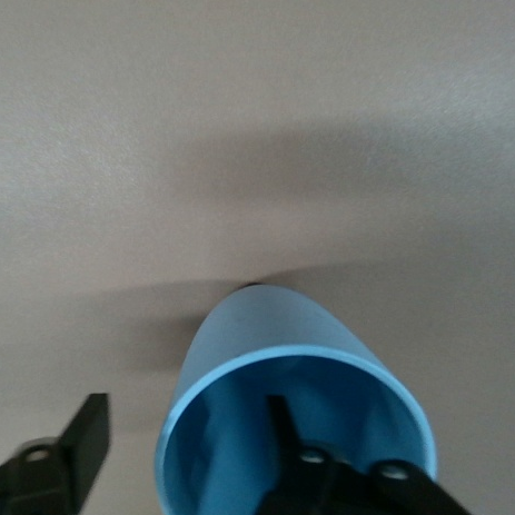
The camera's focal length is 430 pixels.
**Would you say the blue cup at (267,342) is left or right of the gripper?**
Right, I think.

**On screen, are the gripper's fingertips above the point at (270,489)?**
Yes.

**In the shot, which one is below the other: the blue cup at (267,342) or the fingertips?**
The fingertips appear below the blue cup at (267,342) in the shot.

